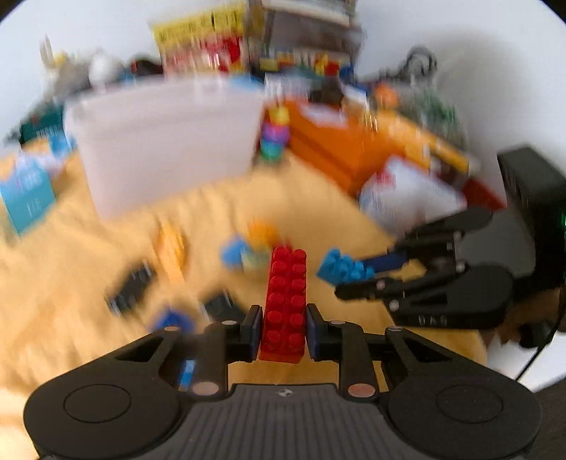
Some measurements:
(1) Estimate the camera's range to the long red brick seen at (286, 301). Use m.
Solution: 0.139
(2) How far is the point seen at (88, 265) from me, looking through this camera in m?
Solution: 0.217
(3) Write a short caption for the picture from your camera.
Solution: Two black grippers hold colorful pieces over a cluttered wooden table.
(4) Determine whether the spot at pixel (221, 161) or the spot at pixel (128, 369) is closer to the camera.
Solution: spot at pixel (128, 369)
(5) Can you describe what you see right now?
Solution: A red, ridged block is held between two black gripper fingers above a wooden table scattered with small colorful pieces, with a white box at the back and another black robotic gripper holding a small blue piece on the right.
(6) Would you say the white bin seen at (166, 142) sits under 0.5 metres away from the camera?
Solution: yes
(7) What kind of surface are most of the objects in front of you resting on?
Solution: A light wooden tabletop
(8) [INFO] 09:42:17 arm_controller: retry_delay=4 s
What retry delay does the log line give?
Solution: 4 s
